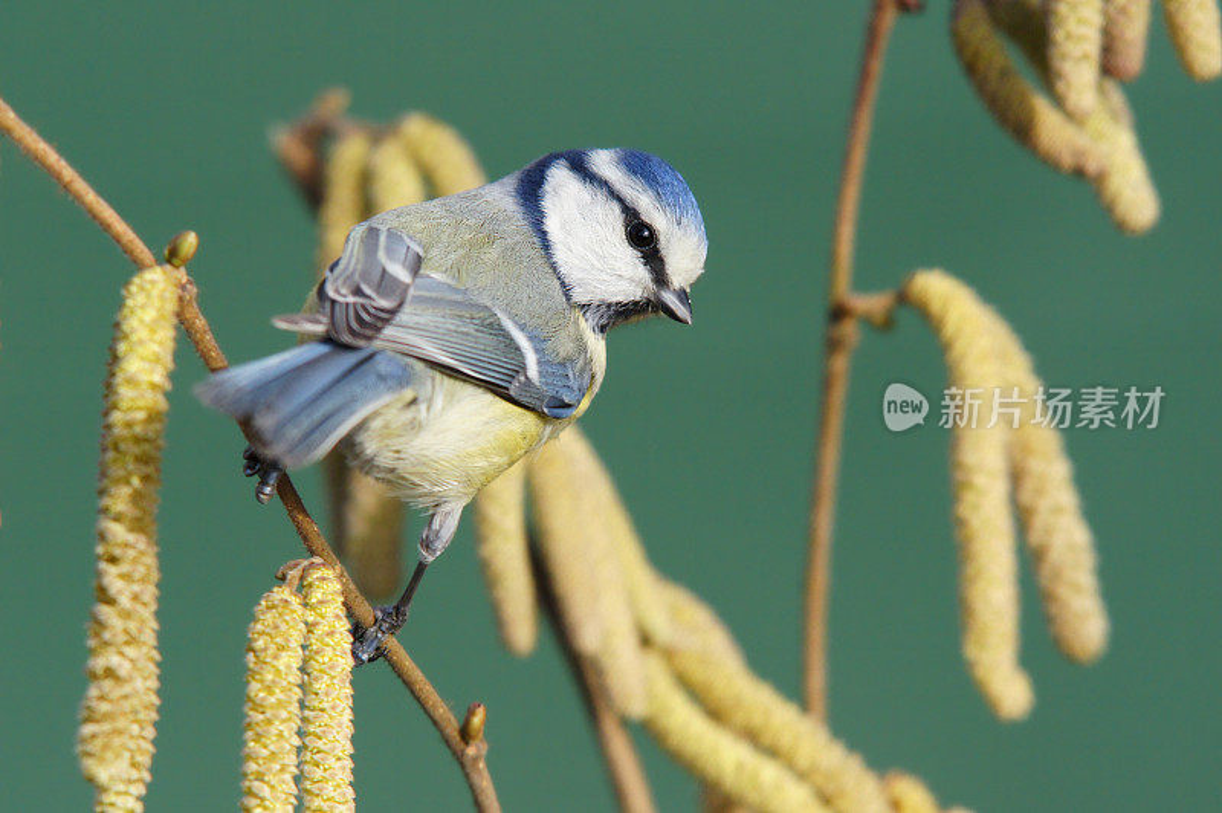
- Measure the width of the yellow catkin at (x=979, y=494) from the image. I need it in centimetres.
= 0.9
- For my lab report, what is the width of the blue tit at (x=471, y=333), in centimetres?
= 4.6
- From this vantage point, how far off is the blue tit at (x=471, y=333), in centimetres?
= 31.9
